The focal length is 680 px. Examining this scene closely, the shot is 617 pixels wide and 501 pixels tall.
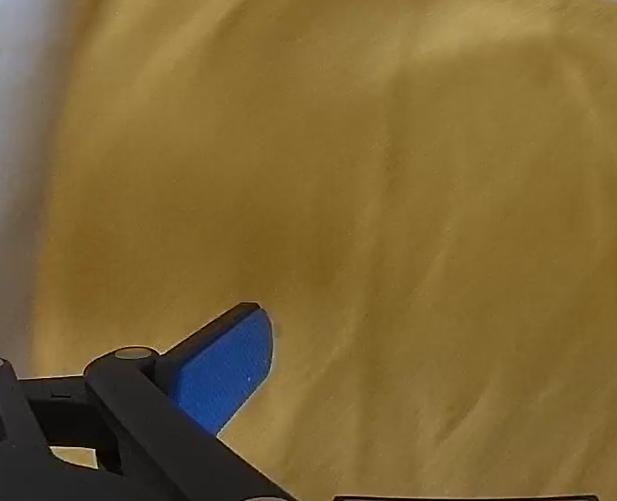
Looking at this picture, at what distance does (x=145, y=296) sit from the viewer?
0.183 m

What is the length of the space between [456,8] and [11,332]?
0.176m

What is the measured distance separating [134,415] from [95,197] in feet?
0.393

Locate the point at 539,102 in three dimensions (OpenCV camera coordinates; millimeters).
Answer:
(74, -47, 205)

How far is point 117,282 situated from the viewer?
0.604 feet

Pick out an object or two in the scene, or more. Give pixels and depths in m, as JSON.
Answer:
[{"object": "mustard-yellow garment", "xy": [472, 153], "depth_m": 0.198}]

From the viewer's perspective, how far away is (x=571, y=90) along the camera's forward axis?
0.206 metres

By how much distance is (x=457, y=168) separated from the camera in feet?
0.646

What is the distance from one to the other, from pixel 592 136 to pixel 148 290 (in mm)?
144

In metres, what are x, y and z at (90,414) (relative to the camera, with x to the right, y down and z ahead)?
(-0.032, 0.024, 0.092)

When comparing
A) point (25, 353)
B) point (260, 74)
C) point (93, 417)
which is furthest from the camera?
point (260, 74)

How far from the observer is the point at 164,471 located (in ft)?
0.243

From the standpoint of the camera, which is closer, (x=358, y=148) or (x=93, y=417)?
(x=93, y=417)

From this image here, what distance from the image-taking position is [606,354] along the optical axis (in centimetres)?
17.9

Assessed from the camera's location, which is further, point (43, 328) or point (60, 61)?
point (60, 61)

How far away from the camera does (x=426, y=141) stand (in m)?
0.199

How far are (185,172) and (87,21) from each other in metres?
0.066

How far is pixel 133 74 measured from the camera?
0.204 m
